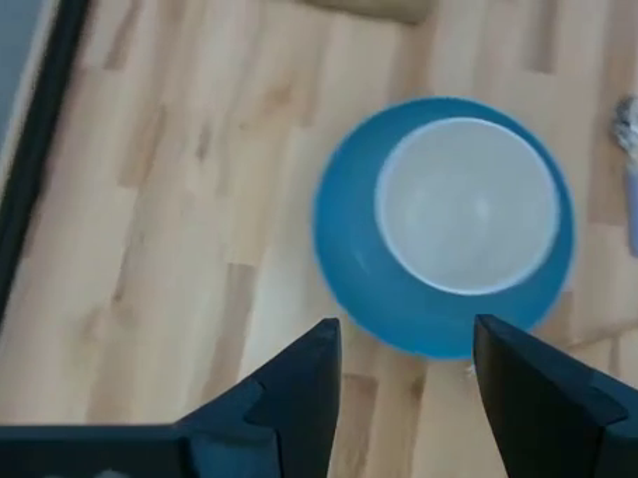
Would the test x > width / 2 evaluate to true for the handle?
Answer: yes
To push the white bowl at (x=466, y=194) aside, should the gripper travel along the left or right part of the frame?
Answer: right
